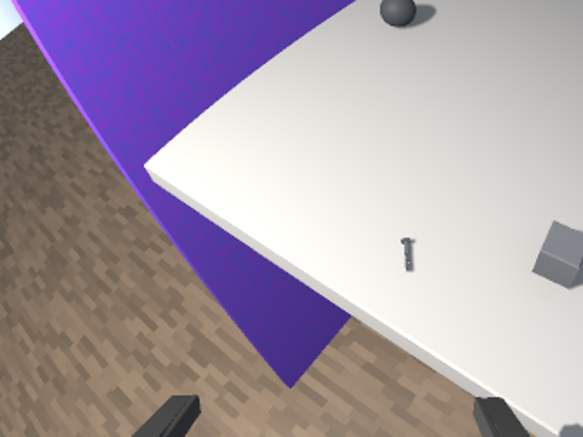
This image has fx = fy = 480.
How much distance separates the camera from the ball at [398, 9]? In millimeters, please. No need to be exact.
About 500 millimetres.
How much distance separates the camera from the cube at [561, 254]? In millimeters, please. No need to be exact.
About 280 millimetres.
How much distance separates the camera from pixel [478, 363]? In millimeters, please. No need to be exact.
About 280 millimetres.
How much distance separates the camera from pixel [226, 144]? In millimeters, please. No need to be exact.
About 462 millimetres.
